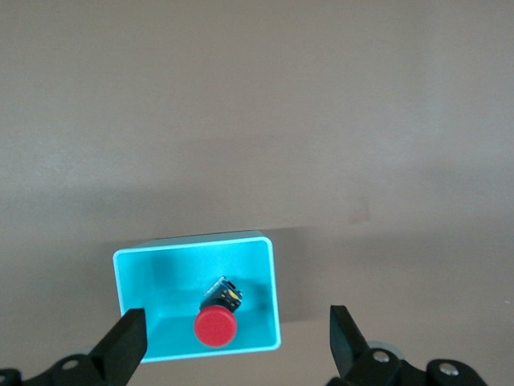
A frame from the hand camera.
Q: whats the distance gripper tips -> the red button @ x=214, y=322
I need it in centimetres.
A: 12.7 centimetres.
